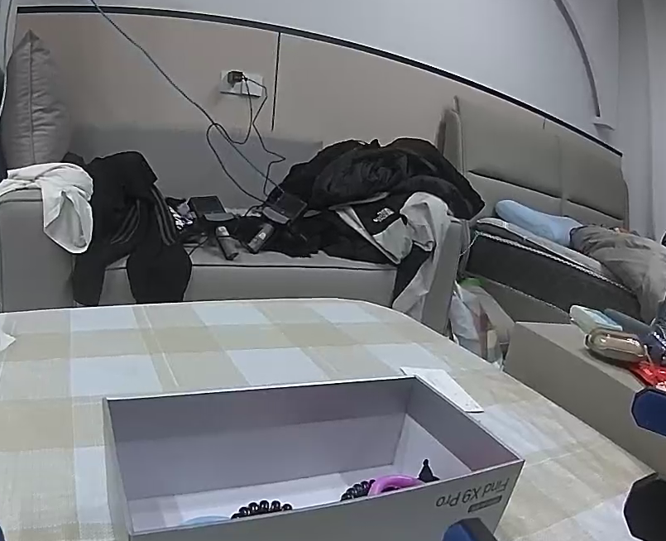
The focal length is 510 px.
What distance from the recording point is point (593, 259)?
1886 millimetres

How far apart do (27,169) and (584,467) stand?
1.24 m

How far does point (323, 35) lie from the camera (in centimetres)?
203.8

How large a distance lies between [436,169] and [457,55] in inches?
43.22

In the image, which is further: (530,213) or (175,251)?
(530,213)

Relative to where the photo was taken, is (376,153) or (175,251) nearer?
(175,251)

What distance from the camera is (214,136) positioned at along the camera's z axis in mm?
1736

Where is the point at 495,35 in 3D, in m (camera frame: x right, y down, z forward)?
(0.939, -1.314, 2.515)

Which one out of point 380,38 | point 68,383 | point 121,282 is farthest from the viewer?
point 380,38

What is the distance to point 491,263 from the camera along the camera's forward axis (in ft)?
7.26

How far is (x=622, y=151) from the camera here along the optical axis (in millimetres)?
3244

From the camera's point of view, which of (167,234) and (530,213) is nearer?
(167,234)

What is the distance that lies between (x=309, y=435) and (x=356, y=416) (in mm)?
30

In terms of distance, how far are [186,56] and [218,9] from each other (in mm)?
254

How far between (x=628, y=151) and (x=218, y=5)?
9.550 ft

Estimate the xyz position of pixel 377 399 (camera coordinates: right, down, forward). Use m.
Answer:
(0.027, 0.074, 0.291)

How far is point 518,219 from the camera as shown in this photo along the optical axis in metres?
2.26

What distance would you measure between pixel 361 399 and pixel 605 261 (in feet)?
6.06

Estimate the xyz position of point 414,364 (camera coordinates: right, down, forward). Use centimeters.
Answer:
(8.3, 9.1, 50.5)

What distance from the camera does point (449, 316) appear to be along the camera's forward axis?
171.2 centimetres

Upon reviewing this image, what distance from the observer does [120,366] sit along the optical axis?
393 mm

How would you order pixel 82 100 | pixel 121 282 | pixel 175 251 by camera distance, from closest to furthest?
pixel 121 282 → pixel 175 251 → pixel 82 100

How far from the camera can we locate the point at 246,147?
1.87 metres
